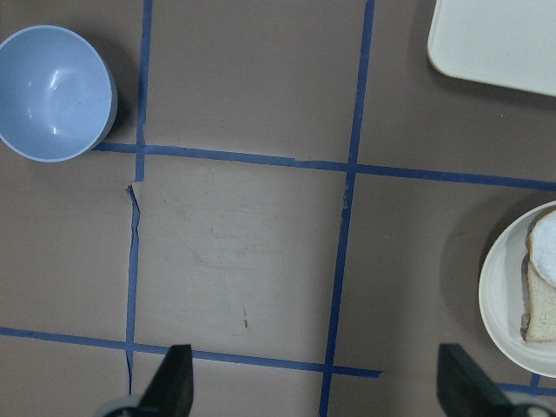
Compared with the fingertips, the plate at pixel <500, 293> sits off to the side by 23.3 centimetres right.
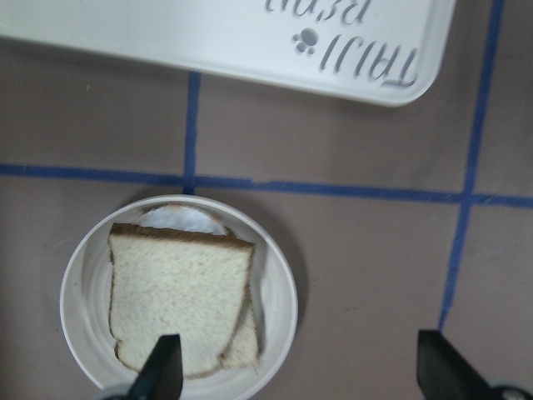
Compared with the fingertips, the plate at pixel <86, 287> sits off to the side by 17.2 centimetres left.
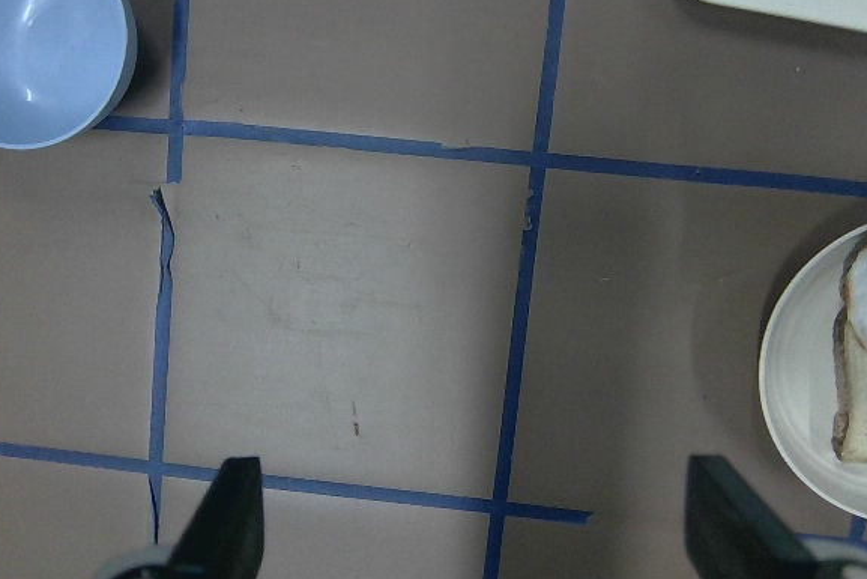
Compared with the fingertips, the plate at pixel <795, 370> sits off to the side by 23.3 centimetres right.
